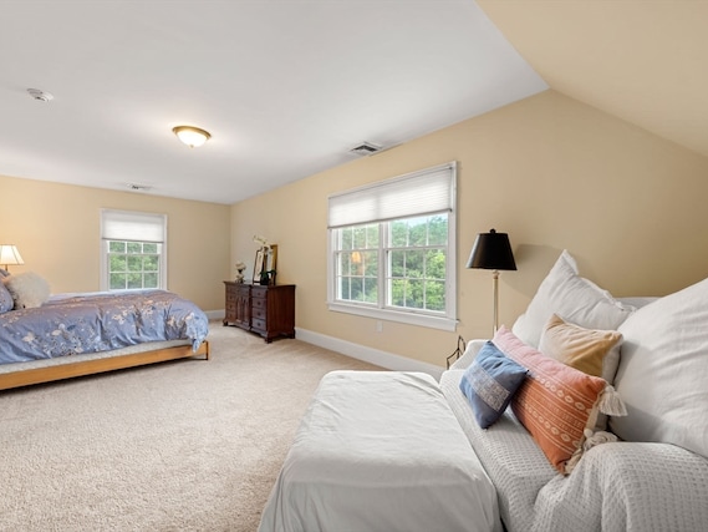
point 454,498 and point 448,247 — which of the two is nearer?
point 454,498

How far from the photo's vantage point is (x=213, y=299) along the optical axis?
6567 millimetres

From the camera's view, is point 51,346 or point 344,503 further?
point 51,346

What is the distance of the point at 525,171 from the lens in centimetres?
254

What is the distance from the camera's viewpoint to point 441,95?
96.5 inches

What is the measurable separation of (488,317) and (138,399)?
310 cm

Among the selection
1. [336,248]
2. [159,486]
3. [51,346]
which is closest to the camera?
[159,486]

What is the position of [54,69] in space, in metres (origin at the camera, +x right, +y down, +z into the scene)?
(-1.99, -1.30, 2.04)

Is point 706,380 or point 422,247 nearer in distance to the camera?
point 706,380

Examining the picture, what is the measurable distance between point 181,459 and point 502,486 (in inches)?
70.6

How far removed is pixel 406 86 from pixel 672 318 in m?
2.03

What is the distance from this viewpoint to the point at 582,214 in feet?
7.35

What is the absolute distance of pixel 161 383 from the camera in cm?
308

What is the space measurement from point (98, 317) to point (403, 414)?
3.33m

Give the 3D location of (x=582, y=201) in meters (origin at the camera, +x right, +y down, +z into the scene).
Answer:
(1.57, -0.45, 2.24)

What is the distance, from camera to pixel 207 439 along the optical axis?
2111 mm

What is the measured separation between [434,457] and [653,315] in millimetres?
932

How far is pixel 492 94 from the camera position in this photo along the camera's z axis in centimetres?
244

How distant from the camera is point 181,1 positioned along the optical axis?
1.54 m

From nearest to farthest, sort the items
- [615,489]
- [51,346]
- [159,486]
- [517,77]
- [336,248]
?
[615,489]
[159,486]
[517,77]
[51,346]
[336,248]

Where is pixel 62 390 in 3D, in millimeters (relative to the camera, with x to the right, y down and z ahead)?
(-2694, 1148, 2857)

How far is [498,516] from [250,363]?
3205mm

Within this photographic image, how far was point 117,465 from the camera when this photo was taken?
1804mm
